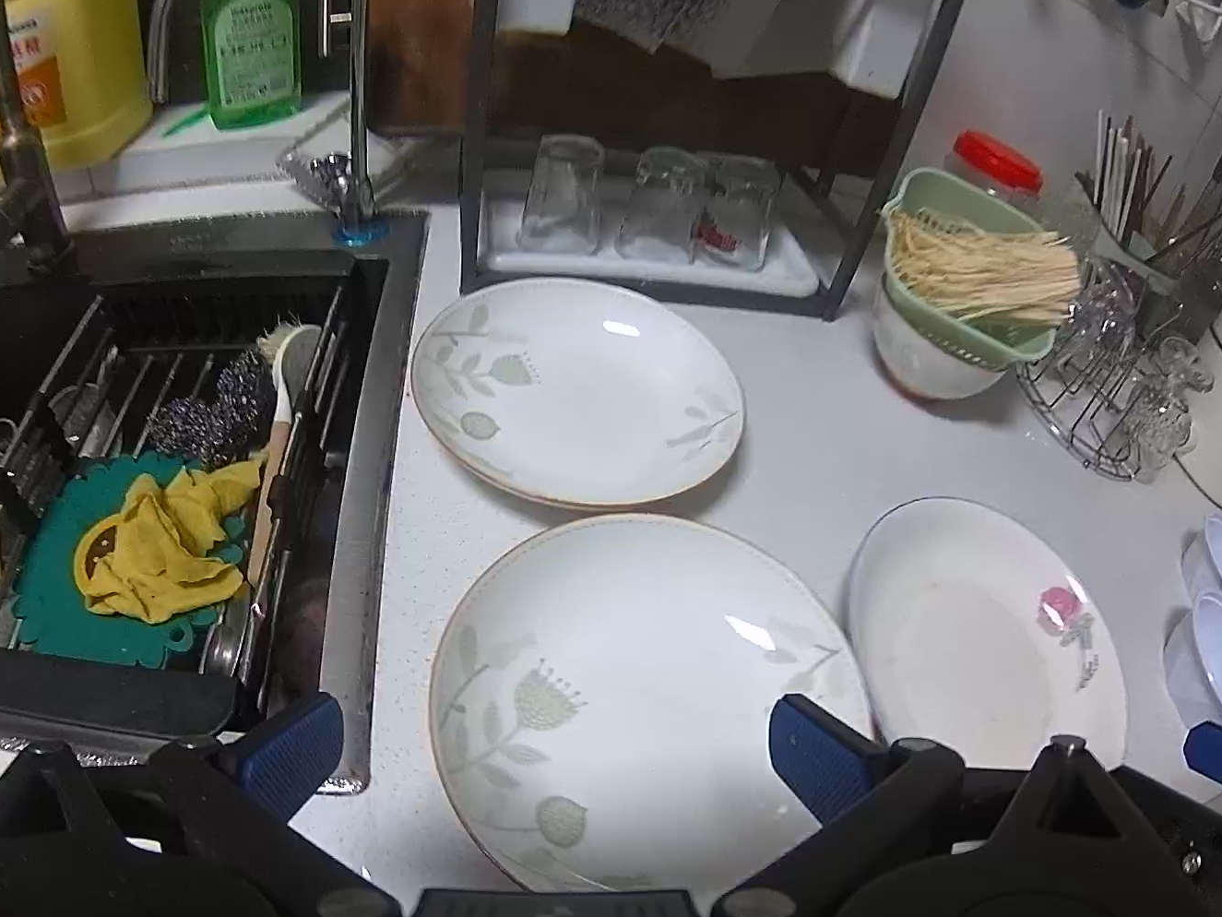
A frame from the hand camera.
Question: If the red-lidded jar were knocked straight sideways toward the closer of the photo's left and right edges, which edge would it head for, right or left?
Answer: right

Question: If the frame stays fixed, which way must the picture move to put the white bowl near (919,367) in the centre, right or left?
Answer: left

Question: If the goal is to get the red-lidded jar farther from the photo's vertical midline, should I tap its left or right side?
Answer: left

Question: In which direction, right or left, would the white bowl near (919,367) travel across the frame if it were taken away from the middle?
Answer: right

